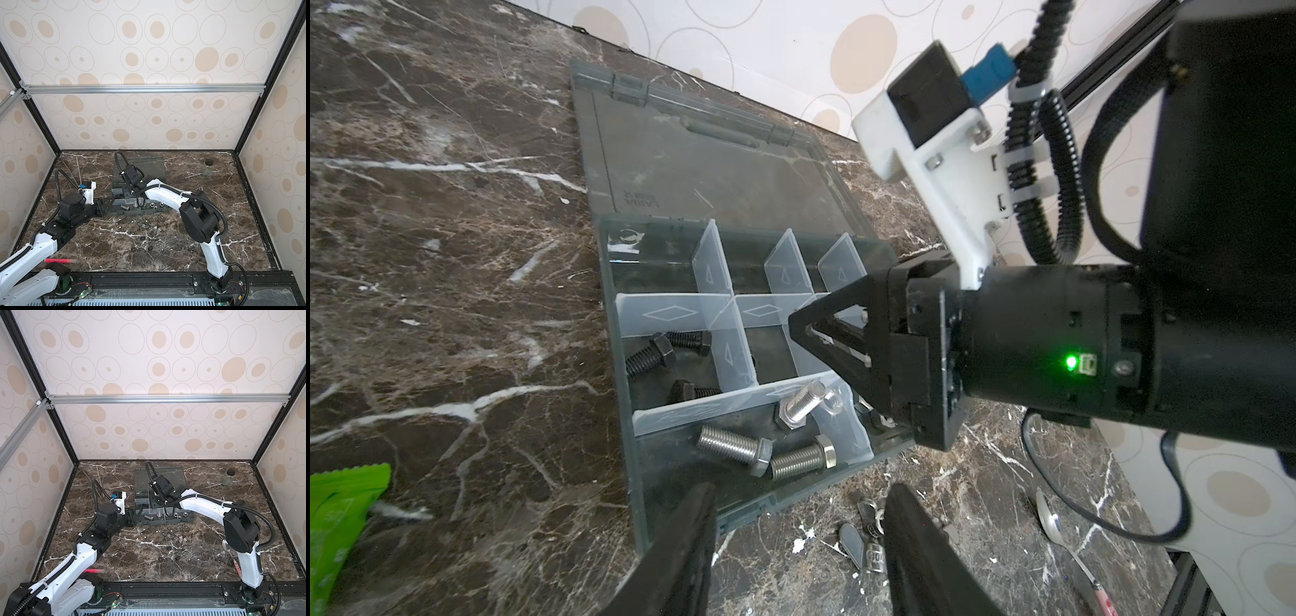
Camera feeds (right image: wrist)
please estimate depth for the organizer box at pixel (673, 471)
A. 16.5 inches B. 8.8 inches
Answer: B
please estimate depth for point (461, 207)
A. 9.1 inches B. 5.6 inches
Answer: A
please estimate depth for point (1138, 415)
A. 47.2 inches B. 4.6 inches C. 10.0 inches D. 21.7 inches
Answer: B
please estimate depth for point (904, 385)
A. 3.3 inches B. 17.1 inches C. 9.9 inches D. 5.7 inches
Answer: D
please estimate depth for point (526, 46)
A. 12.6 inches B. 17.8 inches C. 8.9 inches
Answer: A
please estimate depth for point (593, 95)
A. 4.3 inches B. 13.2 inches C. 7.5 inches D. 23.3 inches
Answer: B
